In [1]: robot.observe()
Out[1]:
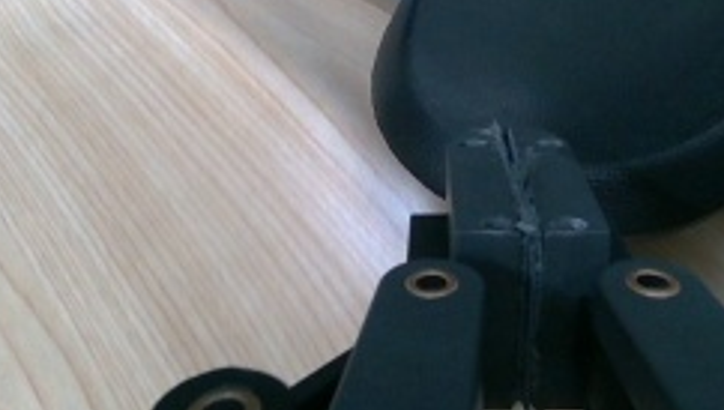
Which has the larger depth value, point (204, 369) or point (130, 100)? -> point (130, 100)
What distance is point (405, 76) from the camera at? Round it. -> 0.13 metres
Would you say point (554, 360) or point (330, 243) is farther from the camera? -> point (330, 243)
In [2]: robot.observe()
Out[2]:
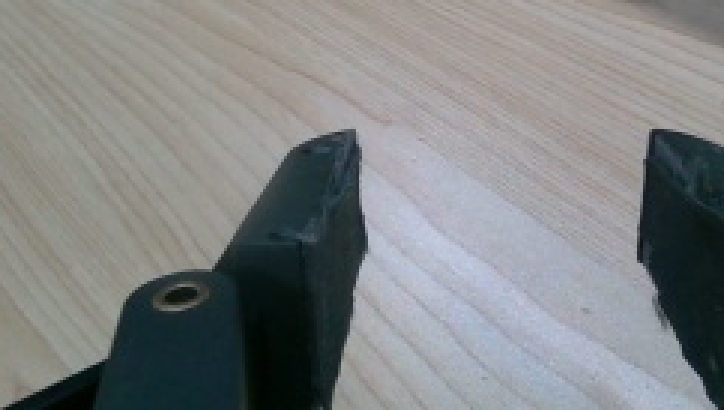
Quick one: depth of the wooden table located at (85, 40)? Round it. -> 0.28 metres
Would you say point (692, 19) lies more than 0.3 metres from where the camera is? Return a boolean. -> false
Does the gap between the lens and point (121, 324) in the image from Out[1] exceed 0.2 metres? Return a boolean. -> false
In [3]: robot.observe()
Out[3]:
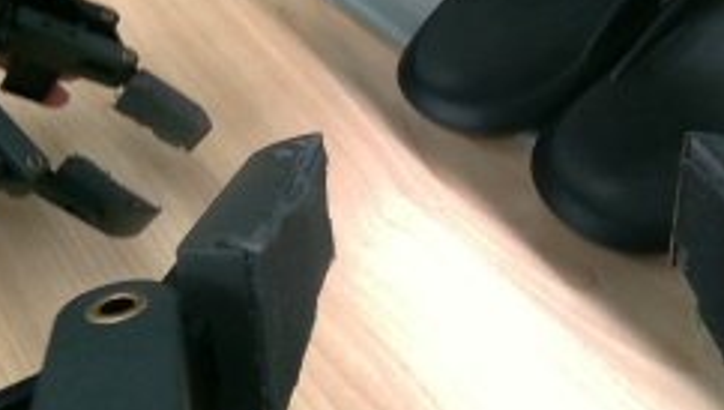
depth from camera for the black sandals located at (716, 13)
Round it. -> 0.29 metres
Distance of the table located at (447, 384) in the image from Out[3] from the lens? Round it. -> 0.26 metres
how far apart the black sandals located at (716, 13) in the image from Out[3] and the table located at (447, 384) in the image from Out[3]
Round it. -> 0.22 metres
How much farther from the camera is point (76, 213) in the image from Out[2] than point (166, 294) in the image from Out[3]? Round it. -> 0.16 metres
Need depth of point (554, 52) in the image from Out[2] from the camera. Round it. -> 0.21 metres
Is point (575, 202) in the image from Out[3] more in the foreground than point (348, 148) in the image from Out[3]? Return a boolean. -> true
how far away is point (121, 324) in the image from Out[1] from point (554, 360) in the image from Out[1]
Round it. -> 0.12 metres
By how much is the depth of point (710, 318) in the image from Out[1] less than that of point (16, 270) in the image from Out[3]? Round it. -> 0.28 metres
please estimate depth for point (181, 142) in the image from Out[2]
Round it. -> 0.23 metres
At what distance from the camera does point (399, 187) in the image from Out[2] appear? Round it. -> 0.20 metres
